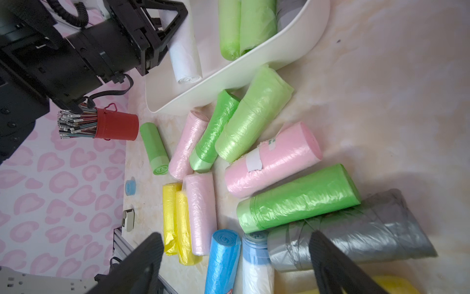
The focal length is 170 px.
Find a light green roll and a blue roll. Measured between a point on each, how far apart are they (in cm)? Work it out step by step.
Light green roll: at (155, 150), depth ≈ 42.4 cm
Blue roll: at (226, 243), depth ≈ 26.5 cm
Offset in the image plane ≈ 23.2 cm
Depth offset = 42.4 − 26.5 = 15.9 cm
Straight-line distance = √(offset in the image plane² + depth offset²) = √(23.2² + 15.9²) = 28.1 cm
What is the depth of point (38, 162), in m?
0.545
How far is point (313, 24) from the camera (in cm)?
17.6
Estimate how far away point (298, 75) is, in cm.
23.1
